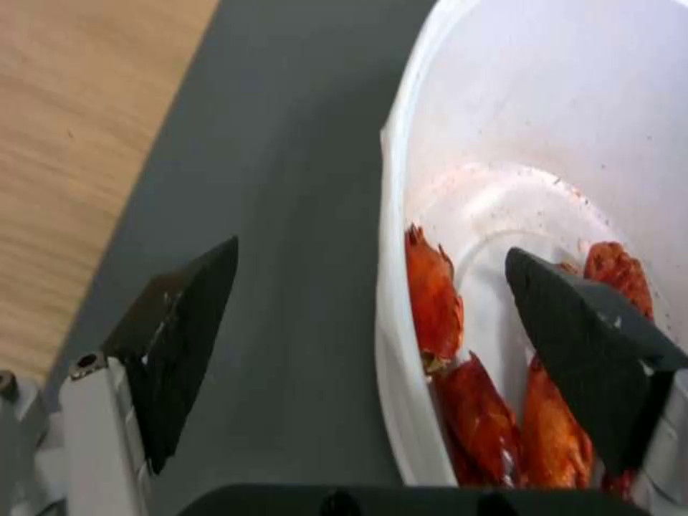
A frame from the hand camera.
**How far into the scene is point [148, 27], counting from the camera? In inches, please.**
Roughly 9.0 in

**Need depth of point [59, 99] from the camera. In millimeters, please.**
Roughly 200 mm

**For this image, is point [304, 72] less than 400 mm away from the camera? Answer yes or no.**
Yes

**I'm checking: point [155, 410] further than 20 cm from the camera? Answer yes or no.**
No

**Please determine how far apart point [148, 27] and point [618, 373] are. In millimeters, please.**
Roughly 281 mm

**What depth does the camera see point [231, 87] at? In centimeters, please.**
Roughly 22.3 cm

